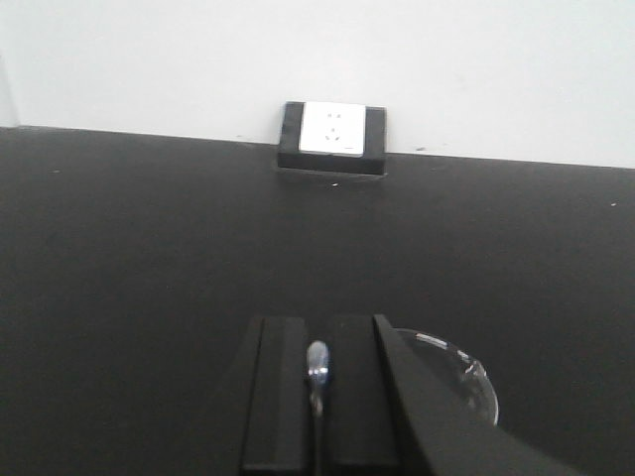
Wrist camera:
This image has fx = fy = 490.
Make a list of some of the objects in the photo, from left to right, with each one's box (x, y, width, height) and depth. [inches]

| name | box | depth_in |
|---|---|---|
| white power socket | [300, 102, 66, 55] | 26.5 |
| clear glass bowl | [396, 329, 103, 96] | 14.1 |

